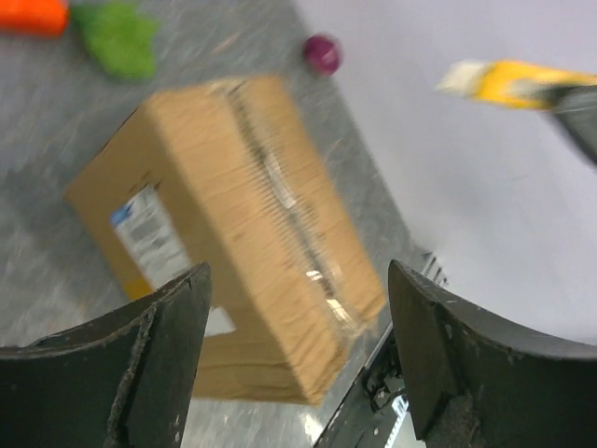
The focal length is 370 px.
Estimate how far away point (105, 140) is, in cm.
38.9
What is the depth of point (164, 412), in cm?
9.9
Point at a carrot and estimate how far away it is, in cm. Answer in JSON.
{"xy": [42, 18], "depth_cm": 34.6}
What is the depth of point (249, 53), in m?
0.593
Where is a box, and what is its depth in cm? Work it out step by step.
Pixel: (212, 176)
Edge pixels: (149, 99), (328, 387)
Size in pixels = √((328 - 149)² + (387 - 99)²) = 339 px
Actual size ≈ 24.4 cm
Depth = focal length × actual size / size in pixels = 370 × 24.4 / 339 = 26.6 cm
